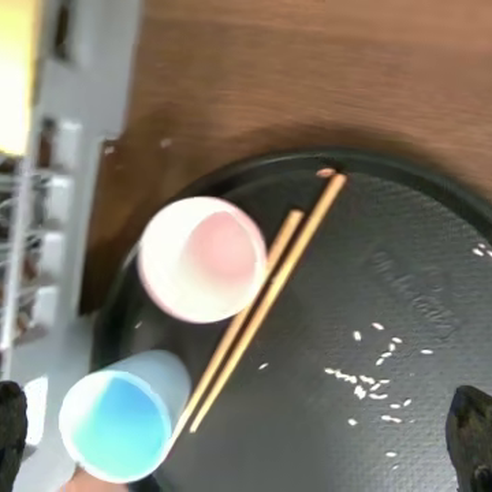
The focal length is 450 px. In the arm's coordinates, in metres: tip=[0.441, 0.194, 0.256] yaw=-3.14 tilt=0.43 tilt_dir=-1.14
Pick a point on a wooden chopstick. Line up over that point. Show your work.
Wooden chopstick: pixel (336, 183)
Spot straight below the gripper: (296, 276)
Gap right in the picture ≈ 0.029 m
Gap up in the picture ≈ 0.071 m
Picture right, in the arm's axes = (cos(yaw), sin(yaw)) = (cos(-3.14), sin(-3.14)) = (-1.000, -0.002)
Picture up, in the arm's axes = (-sin(yaw), cos(yaw)) = (0.002, -1.000)
Move = gap right × picture right + gap up × picture up = 0.029 × (-1.000, -0.002) + 0.071 × (0.002, -1.000) = (-0.029, -0.071) m
Goal = tip + move = (0.441, 0.194) + (-0.029, -0.071) = (0.412, 0.123) m
Distance to move = √((-0.029)² + (-0.071)²) = 0.077 m
Lined up before moving (within 0.02 m)? 0.077 ≥ 0.02, so no
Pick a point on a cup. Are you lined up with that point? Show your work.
Cup: pixel (202, 241)
Spot straight below the gripper: (296, 276)
Gap right in the picture ≈ -0.065 m
Gap up in the picture ≈ 0.028 m
Picture right, in the arm's axes = (cos(yaw), sin(yaw)) = (cos(-3.14), sin(-3.14)) = (-1.000, -0.002)
Picture up, in the arm's axes = (-sin(yaw), cos(yaw)) = (0.002, -1.000)
Move = gap right × picture right + gap up × picture up = -0.065 × (-1.000, -0.002) + 0.028 × (0.002, -1.000) = (0.065, -0.028) m
Goal = tip + move = (0.441, 0.194) + (0.065, -0.028) = (0.506, 0.166) m
Distance to move = √(0.065² + (-0.028)²) = 0.071 m
Lined up (within 0.02 m)? 0.071 ≥ 0.02, so no
